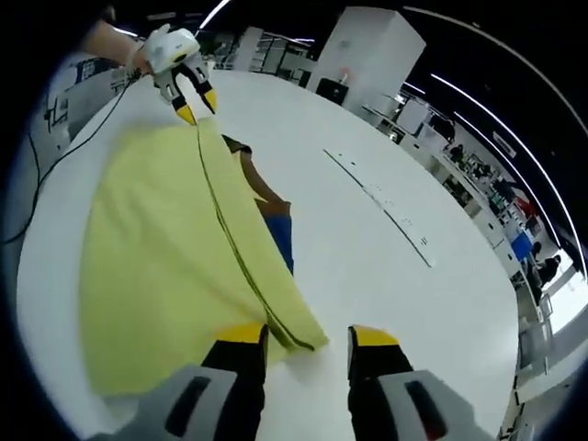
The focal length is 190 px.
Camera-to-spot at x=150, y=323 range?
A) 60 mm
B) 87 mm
B
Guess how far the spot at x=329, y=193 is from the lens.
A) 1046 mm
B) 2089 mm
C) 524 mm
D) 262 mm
D
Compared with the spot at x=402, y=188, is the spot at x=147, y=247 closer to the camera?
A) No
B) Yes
B
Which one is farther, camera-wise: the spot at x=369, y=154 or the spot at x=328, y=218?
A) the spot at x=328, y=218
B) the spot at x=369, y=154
B
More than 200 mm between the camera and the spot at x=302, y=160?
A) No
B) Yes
B
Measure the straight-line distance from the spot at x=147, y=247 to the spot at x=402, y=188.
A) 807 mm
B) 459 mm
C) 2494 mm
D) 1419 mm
B
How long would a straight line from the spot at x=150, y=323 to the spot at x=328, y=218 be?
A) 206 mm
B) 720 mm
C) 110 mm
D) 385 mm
A
